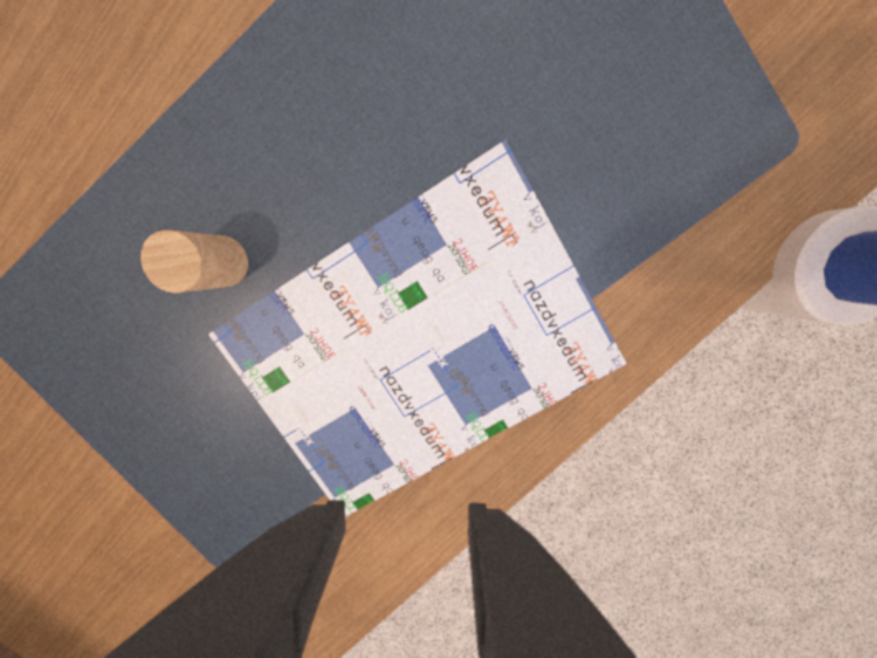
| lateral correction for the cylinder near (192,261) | left 16.0 centimeters |
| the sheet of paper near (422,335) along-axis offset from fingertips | 21.0 centimeters |
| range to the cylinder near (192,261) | 24.7 centimeters |
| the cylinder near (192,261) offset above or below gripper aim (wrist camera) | up 7.5 centimeters |
